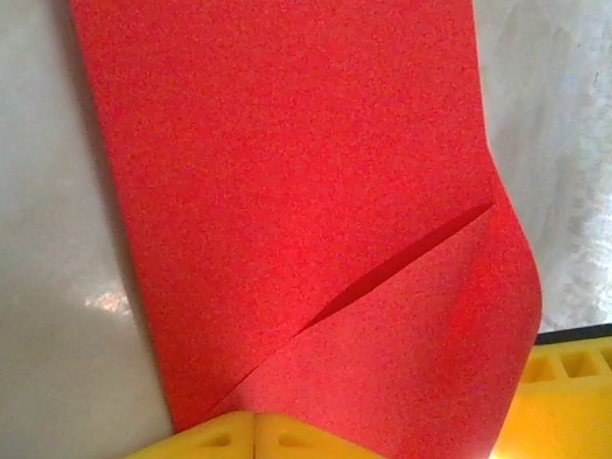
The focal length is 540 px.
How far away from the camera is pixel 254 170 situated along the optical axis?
0.08 meters

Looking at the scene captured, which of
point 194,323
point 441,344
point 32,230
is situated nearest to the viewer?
point 32,230

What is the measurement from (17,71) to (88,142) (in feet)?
0.04

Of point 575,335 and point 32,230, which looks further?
point 575,335

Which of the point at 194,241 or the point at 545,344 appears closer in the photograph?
the point at 194,241

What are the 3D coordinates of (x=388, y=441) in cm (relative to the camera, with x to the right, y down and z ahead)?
(2.0, 5.1, 13.0)

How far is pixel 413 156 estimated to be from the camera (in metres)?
0.12

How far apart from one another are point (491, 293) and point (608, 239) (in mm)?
195

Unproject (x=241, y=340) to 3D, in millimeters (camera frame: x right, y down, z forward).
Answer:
(-11, 18, 87)

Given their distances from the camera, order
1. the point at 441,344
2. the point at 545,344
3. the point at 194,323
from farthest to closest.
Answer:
the point at 545,344
the point at 441,344
the point at 194,323

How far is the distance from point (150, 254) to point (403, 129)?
0.216ft

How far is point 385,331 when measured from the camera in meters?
0.12

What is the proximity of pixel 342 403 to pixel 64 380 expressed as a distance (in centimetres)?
6.4

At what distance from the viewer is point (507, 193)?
176mm

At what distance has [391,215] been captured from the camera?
0.12m

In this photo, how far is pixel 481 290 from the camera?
154 mm

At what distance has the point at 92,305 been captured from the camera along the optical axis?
66 mm

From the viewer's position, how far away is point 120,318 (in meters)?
0.07

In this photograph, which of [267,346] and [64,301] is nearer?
[64,301]

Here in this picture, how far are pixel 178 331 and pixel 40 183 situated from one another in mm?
30

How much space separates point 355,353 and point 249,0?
0.07 metres

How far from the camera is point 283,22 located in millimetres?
84

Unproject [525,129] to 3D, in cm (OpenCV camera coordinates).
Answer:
(6.8, -3.1, 17.7)
